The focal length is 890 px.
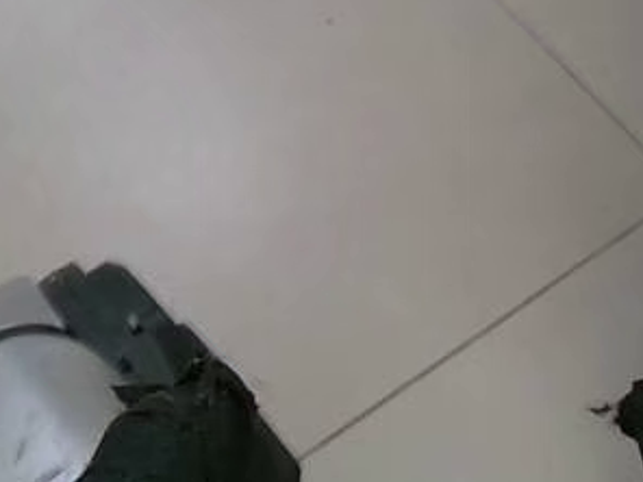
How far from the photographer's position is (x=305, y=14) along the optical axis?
62.4cm

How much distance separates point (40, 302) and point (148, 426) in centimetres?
10.0

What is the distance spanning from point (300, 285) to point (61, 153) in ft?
0.553

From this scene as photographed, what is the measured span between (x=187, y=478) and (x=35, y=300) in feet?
0.358

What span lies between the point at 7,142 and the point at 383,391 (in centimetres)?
27.6

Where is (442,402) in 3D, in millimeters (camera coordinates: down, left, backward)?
(97, -72, -523)

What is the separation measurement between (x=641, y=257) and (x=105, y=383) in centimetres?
47.8

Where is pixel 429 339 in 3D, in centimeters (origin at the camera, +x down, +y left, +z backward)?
(6.1, -6.6, -53.7)

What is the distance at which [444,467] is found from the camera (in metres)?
0.505

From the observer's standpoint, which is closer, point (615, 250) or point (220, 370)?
point (220, 370)

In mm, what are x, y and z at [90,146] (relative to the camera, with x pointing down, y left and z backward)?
(-57, 142, -570)

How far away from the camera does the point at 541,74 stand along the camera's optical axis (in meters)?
0.623

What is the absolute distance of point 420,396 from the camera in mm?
525

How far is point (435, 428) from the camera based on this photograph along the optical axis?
0.516 metres

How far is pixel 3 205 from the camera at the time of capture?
21.58 inches

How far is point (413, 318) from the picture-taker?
543mm

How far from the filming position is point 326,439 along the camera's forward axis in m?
0.511

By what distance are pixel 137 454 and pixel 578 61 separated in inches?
23.68

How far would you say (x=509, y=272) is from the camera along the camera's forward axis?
56.1 centimetres
